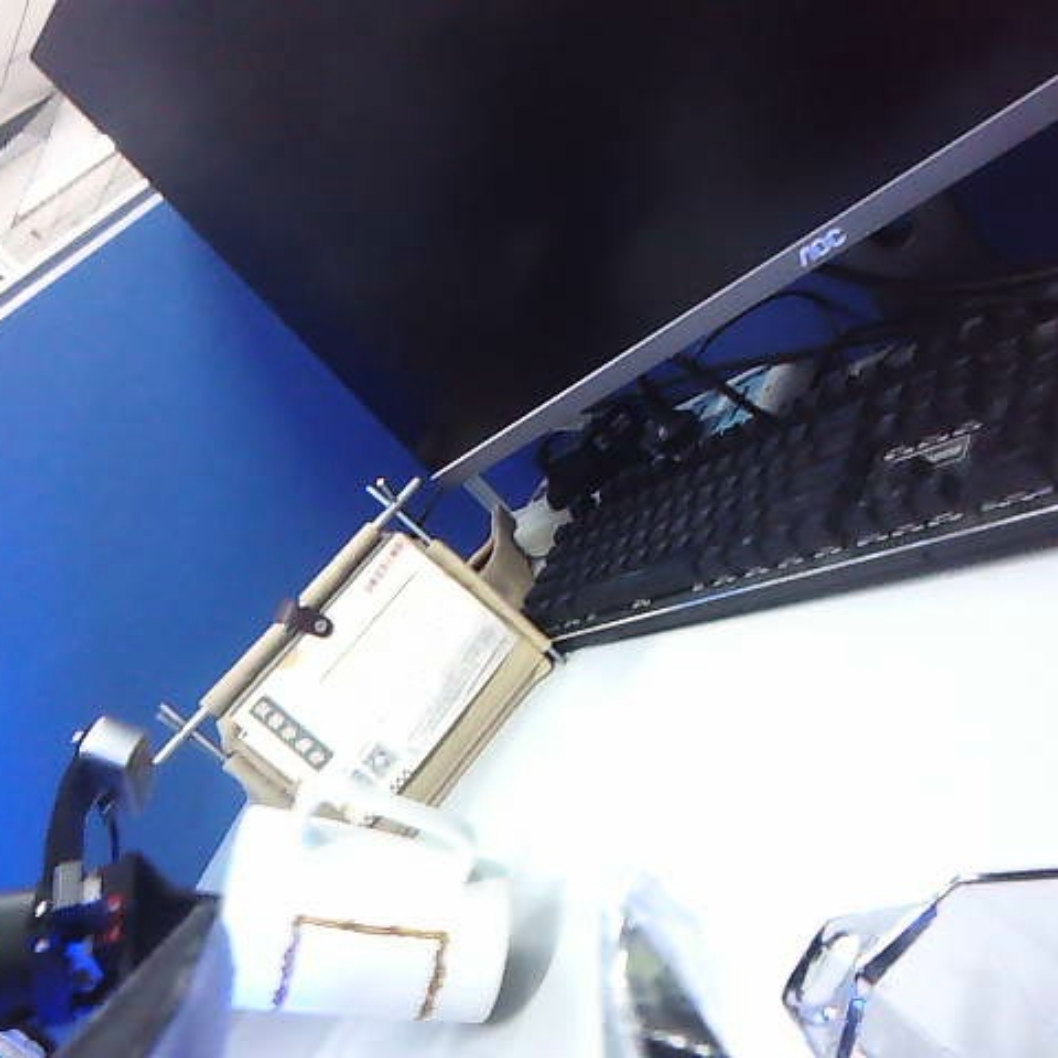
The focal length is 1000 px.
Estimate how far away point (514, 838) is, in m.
0.56
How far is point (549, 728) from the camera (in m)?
0.62
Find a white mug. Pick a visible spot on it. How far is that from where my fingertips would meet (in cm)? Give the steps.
Where the fingertips would meet: at (414, 916), depth ≈ 9.6 cm
White mug: at (351, 920), depth ≈ 42.0 cm
Ahead = object depth − fingertip depth = 42.0 − 9.6 = 32.4 cm
Right of the fingertips ≈ -5.7 cm
Down from the fingertips ≈ 12.8 cm
Straight-line distance = √(ahead² + right² + down²) = √(32.4² + (-5.7)² + 12.8²) = 35.3 cm
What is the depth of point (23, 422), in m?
0.77
